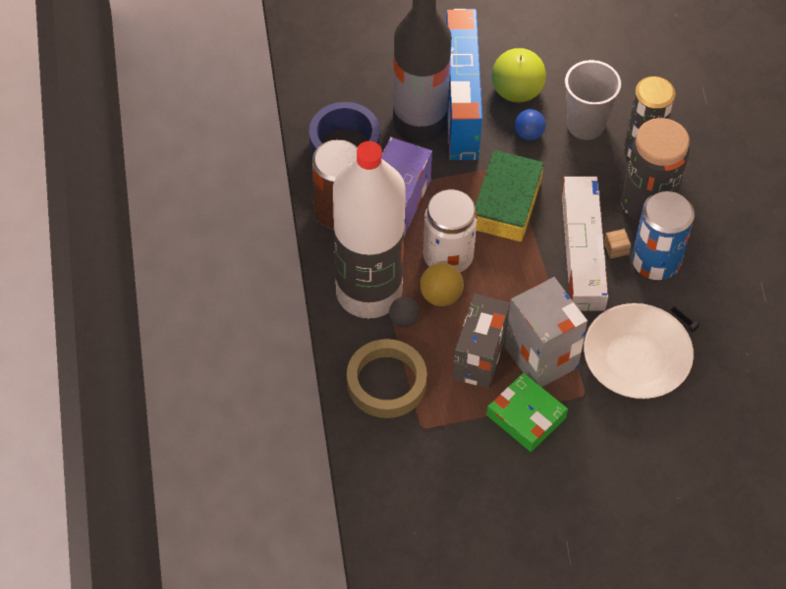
Less than 500 centimeters between the lens and the jar located at (654, 163)? -> yes
The box located at (480, 341) is less than 400 centimeters from camera, true? -> yes
Estimate how far from the lens pixel (482, 187) is. -> It's 243 centimeters away.
So how far away from us is pixel (547, 52) in this picture? -> Depth: 261 centimeters.
Is pixel (524, 244) less than 500 centimeters out from the lens? -> yes
distance from camera to pixel (650, 112)? -> Looks like 240 centimeters.
How far is pixel (649, 186) from where the picture was taken? -> Maybe 237 centimeters.
Guess how far pixel (555, 205) is from the lens. -> Depth: 247 centimeters.
